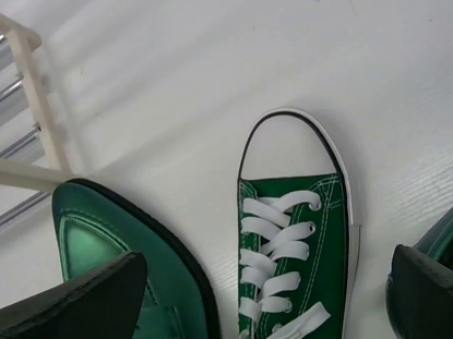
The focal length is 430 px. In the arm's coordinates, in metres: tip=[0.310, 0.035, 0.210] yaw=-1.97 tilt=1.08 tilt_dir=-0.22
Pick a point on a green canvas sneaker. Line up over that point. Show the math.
Green canvas sneaker: at (298, 228)
Going straight down, the gripper lands at: (350, 269)
Error right in the picture: about -0.027 m
Error up in the picture: about 0.026 m
Picture right, in the arm's axes = (cos(yaw), sin(yaw)) = (cos(-1.97), sin(-1.97)) = (-0.389, -0.921)
Picture up, in the arm's axes = (-sin(yaw), cos(yaw)) = (0.921, -0.389)
Move = error right * picture right + error up * picture up = -0.027 * (-0.389, -0.921) + 0.026 * (0.921, -0.389) = (0.034, 0.015) m
Goal = tip + move = (0.310, 0.035) + (0.034, 0.015) = (0.344, 0.050) m
Distance to move = sqrt(0.034^2 + 0.015^2) = 0.037 m
Lined up before moving (within 0.02 m)? 0.037 >= 0.02, so no
